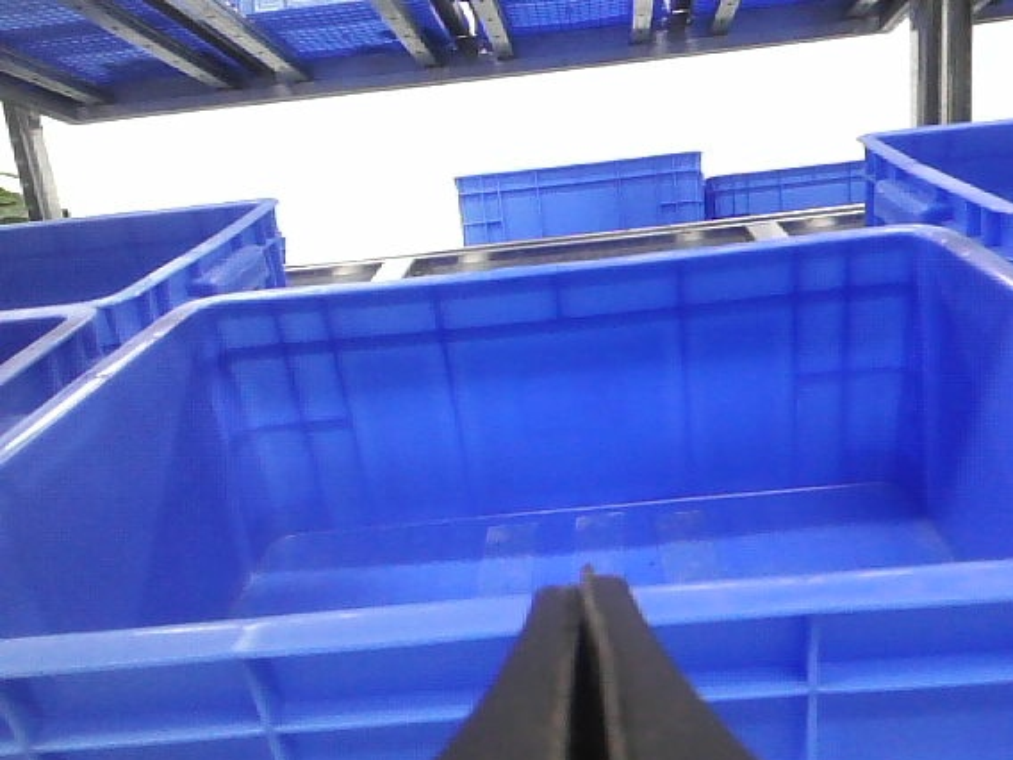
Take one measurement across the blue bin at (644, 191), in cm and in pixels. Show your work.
Real size: about 43.3 cm
Edges: (460, 211), (701, 186)
Apparent size = sqrt((701 - 460)^2 + (211 - 186)^2) = 242 px
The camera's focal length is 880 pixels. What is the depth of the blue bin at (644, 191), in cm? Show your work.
Distance from the camera = focal length * real size / apparent size = 880 * 43.3 / 242 = 157.5 cm
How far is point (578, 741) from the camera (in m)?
0.090
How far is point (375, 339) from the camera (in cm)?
51.3
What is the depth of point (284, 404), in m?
0.531
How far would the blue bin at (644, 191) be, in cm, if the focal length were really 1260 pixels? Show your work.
Distance from the camera = focal length * real size / apparent size = 1260 * 43.3 / 242 = 225.4 cm
